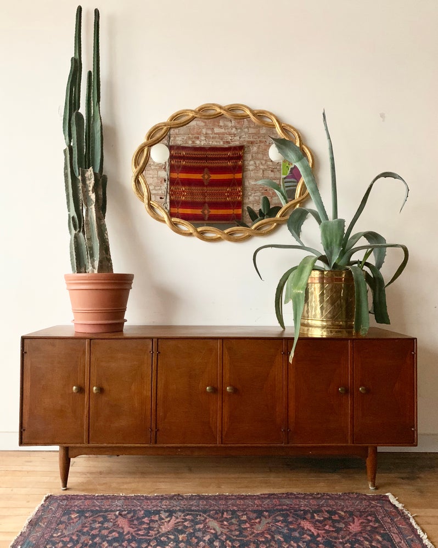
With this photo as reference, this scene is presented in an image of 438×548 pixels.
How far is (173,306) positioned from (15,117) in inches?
53.1

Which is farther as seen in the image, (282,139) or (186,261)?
(186,261)

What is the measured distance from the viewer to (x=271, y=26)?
2.29 meters

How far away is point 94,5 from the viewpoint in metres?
2.28

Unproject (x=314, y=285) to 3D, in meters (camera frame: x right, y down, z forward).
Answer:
(0.43, 0.05, 1.86)

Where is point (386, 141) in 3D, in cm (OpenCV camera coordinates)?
(93, -73, 229)

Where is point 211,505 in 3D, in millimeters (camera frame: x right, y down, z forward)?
(-31, 911, 1627)

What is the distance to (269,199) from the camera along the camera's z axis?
224cm

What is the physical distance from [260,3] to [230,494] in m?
2.49

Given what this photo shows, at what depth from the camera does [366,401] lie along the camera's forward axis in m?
1.76

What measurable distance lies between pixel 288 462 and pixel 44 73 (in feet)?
8.01

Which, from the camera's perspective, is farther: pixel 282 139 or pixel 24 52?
pixel 24 52

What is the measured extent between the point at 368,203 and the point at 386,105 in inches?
22.0

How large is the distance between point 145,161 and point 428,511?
206 centimetres

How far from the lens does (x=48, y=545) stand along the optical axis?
1.38 metres

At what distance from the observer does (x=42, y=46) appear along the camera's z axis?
2.28 metres

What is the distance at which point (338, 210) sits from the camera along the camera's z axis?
227 centimetres

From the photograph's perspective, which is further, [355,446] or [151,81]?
[151,81]

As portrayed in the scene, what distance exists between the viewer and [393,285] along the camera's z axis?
226 centimetres

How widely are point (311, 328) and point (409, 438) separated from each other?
612mm

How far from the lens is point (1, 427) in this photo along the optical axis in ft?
7.22
